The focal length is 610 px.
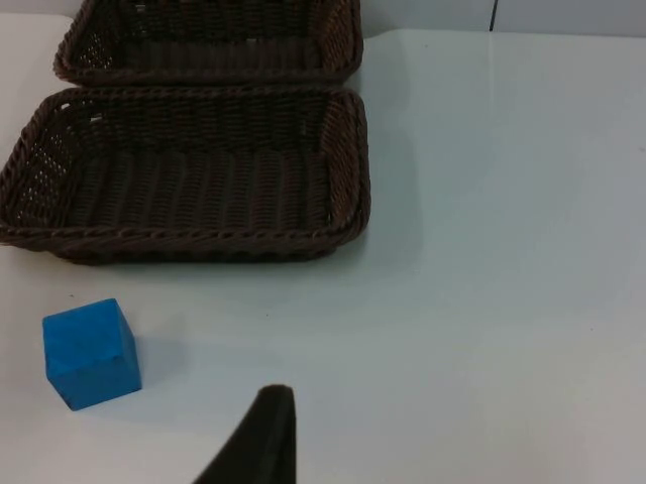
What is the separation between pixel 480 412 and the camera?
418mm

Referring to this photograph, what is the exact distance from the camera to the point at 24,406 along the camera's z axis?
436mm

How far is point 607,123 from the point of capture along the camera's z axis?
0.61 meters

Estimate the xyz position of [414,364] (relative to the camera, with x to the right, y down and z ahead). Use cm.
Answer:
(6.7, 7.6, 44.4)

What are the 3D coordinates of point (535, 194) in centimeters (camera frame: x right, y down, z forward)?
(19.1, -5.9, 55.3)

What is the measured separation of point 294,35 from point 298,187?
9.87 inches

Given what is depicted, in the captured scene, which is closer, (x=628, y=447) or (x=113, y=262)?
(x=628, y=447)

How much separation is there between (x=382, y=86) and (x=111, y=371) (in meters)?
0.42

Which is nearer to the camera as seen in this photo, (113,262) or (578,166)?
(113,262)

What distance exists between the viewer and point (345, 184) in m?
0.51

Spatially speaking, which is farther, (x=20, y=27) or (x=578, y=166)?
(x=20, y=27)

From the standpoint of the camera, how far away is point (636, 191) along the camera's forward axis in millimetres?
550

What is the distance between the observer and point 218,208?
0.54m

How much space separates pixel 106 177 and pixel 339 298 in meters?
0.25

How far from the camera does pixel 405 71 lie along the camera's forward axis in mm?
686

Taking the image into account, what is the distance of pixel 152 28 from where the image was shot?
71.3cm

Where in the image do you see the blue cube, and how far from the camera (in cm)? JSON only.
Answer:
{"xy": [91, 351], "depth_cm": 40.6}

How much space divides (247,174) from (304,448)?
0.871 feet
